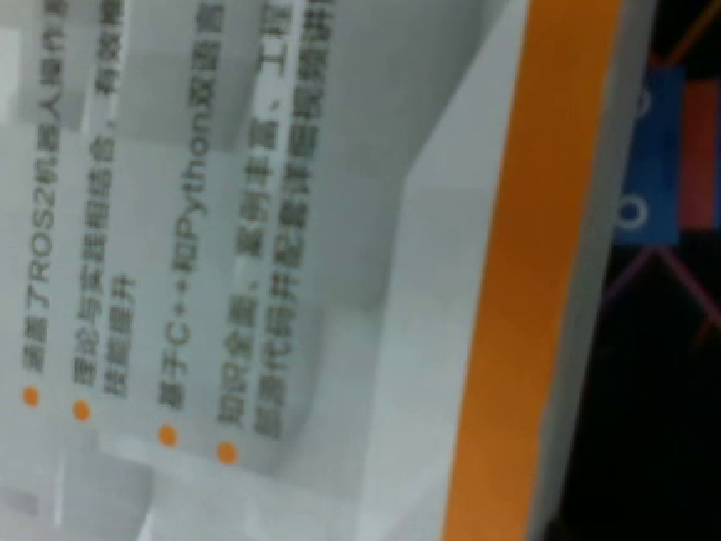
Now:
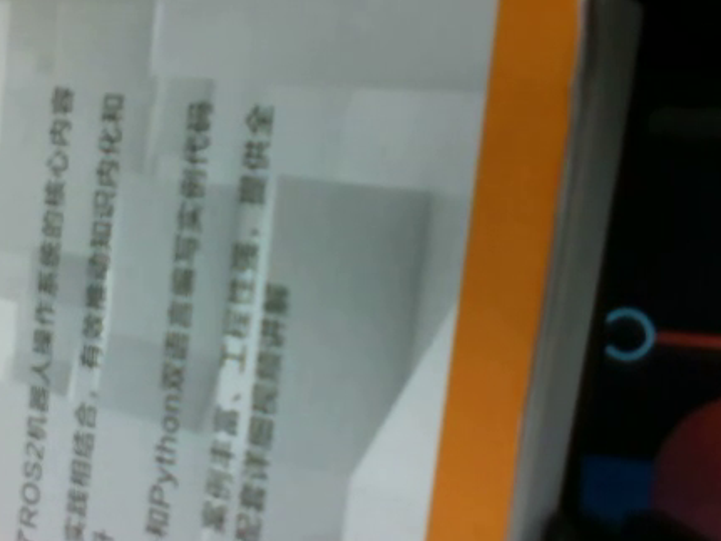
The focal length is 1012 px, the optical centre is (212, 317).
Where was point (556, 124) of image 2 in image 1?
out of view
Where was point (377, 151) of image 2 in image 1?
out of view
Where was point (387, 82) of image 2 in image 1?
out of view
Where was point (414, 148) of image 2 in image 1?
out of view
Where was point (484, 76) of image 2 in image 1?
out of view
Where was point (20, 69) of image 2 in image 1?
out of view
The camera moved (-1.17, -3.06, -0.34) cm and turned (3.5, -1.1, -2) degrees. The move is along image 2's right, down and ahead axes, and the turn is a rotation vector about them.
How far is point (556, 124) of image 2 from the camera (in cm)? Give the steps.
Match in image 1: out of view, so can't triangulate
Estimated depth ~ 10.0 cm
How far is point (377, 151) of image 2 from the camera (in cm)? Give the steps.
Match in image 1: out of view, so can't triangulate
Estimated depth ~ 10.8 cm
